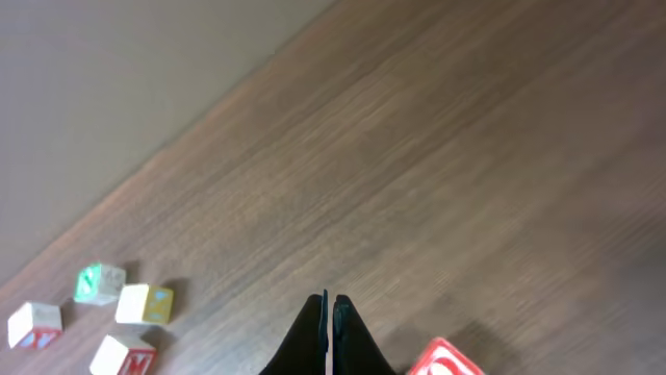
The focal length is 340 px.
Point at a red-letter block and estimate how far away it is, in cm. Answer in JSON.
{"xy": [126, 355], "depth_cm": 27.1}
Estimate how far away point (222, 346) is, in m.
0.27
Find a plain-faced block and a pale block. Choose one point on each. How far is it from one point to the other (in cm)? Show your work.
Plain-faced block: at (35, 322), depth ≈ 33.5 cm
Pale block: at (100, 280), depth ≈ 32.3 cm
Difference in the image plane ≈ 8.5 cm
Depth difference = 33.5 − 32.3 = 1.2 cm
Total distance = √(difference in the image plane² + depth difference²) = √(8.5² + 1.2²) = 8.6 cm
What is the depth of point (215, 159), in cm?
37.7
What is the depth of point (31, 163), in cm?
36.1
